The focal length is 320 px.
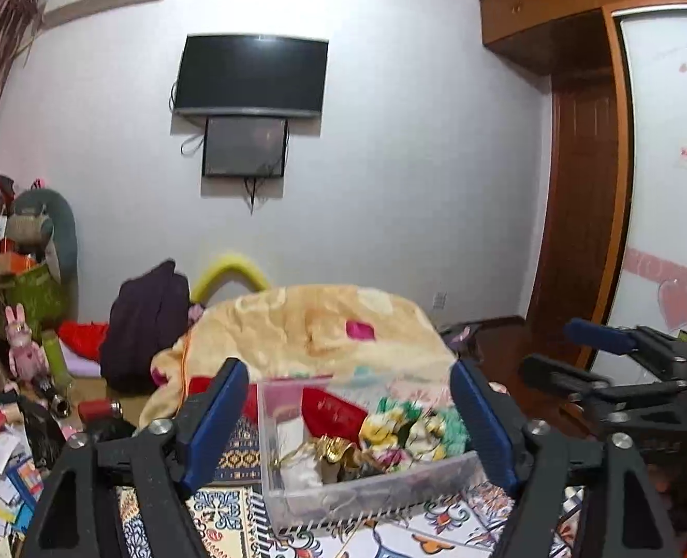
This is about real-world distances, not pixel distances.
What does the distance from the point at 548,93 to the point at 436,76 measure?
112.2 centimetres

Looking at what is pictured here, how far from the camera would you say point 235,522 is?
0.234 m

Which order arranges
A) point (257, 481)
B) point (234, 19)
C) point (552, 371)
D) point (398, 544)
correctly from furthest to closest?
point (234, 19)
point (257, 481)
point (398, 544)
point (552, 371)

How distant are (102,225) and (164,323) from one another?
100.0 cm

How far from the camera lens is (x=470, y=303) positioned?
2.181 meters

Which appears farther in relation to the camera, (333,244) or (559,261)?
(559,261)

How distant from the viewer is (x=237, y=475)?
295mm

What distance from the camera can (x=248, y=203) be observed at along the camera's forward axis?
1.528 m

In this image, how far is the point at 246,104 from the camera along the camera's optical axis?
4.283 feet

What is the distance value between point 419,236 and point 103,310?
1920 mm

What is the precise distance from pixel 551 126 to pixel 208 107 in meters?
2.381

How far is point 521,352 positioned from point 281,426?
2.070 meters

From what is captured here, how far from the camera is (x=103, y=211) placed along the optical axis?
128.2 centimetres

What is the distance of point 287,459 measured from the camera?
27.7 centimetres

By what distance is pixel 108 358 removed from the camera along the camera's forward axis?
67.2 centimetres

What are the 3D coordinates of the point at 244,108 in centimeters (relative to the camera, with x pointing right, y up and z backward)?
(-47.5, 80.8, -131.1)

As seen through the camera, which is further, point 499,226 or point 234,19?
point 499,226

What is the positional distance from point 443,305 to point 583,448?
2.136m

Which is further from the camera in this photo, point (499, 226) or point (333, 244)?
point (499, 226)

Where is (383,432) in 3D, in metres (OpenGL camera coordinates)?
(0.039, -0.151, -0.285)

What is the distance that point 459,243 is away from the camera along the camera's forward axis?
198.8cm

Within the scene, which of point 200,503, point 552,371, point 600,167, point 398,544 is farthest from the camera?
point 600,167

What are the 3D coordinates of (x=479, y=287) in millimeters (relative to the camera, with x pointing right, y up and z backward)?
(985, -62, -2161)
